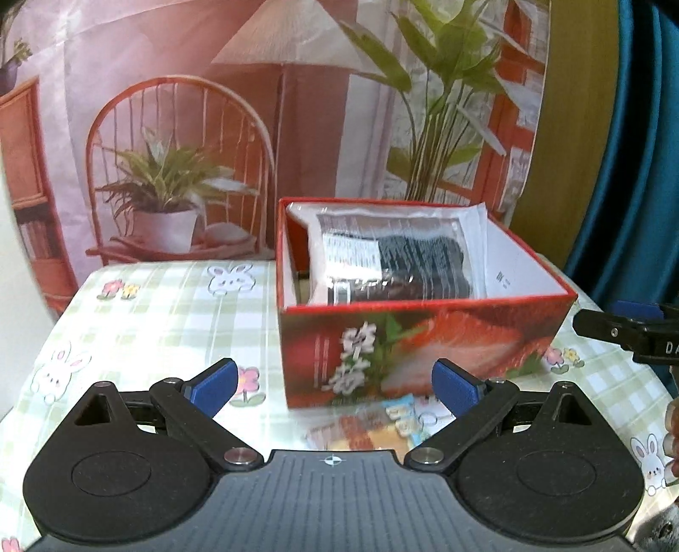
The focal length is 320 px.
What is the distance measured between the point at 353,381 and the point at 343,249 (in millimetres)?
148

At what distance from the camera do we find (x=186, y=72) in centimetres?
37.1

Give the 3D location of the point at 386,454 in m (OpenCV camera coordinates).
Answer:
(0.011, 0.036, 0.060)

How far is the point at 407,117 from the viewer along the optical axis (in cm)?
47.1

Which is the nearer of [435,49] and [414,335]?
[414,335]

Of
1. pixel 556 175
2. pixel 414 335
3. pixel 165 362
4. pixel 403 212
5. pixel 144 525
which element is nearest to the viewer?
pixel 144 525

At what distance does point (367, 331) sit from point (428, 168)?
422mm

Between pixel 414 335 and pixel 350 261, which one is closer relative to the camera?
pixel 414 335

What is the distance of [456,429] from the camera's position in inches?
2.66

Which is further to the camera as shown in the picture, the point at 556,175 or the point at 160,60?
the point at 556,175

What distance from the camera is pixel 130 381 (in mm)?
277

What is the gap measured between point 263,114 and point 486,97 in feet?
1.265

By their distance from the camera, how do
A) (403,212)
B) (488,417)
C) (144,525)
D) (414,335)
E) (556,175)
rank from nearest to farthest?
(144,525) → (488,417) → (414,335) → (403,212) → (556,175)

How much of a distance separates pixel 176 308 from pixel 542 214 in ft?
2.457

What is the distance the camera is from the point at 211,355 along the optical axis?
32.5cm

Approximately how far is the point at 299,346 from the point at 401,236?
21.2 cm

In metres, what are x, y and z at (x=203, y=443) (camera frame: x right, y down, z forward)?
(-0.030, 0.036, 0.062)

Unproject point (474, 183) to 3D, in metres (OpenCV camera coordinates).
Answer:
(0.274, -0.197, 0.546)

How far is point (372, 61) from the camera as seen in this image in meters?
0.401

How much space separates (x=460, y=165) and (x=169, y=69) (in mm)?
535

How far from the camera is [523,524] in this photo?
1.34 inches

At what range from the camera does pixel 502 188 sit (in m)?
0.534

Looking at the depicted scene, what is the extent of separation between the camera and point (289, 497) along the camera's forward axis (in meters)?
0.048
